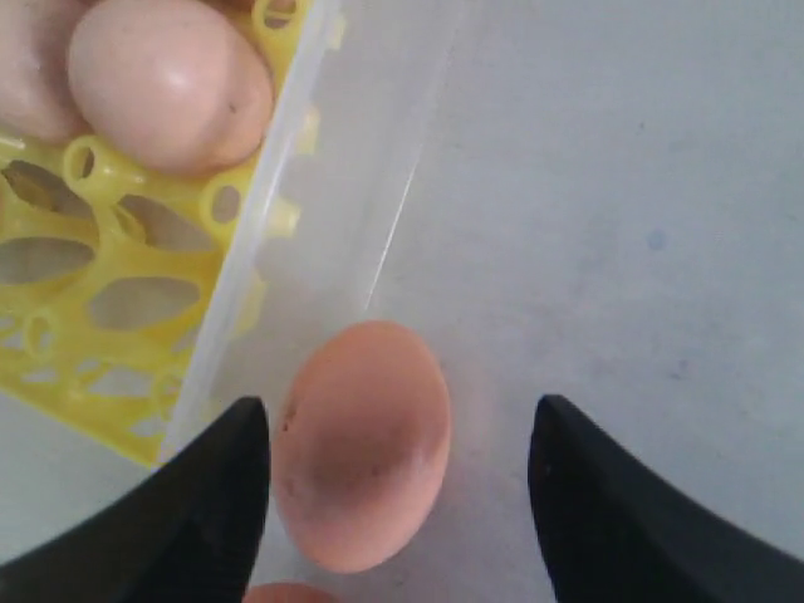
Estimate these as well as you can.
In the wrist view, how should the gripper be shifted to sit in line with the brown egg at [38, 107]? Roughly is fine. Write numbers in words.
left nine centimetres, up six centimetres

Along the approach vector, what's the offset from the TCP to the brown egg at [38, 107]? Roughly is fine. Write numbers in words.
six centimetres

